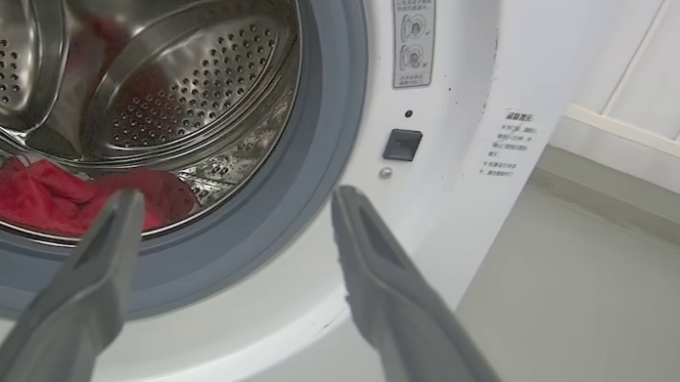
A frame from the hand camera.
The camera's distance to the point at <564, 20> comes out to 0.298 m.
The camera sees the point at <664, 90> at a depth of 1.798 m.
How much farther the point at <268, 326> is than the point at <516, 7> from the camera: 0.106 m.
